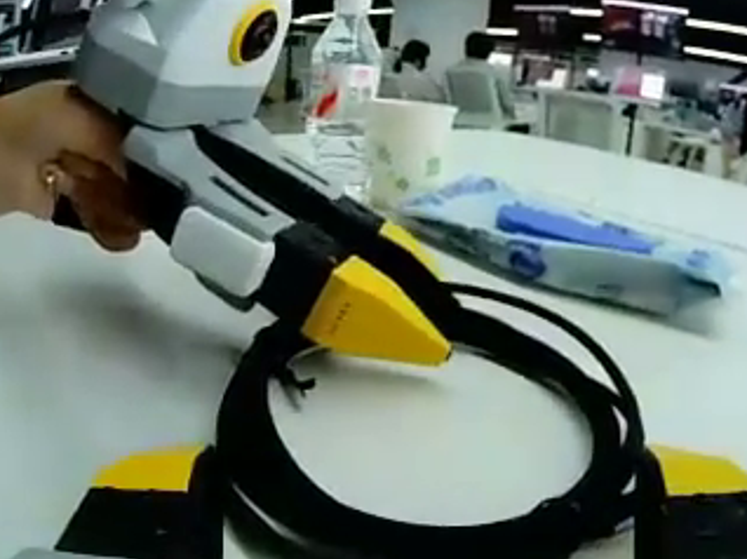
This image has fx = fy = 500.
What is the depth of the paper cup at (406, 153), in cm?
39.1
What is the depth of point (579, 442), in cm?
15.1
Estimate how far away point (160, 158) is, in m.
0.154
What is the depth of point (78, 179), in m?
0.172
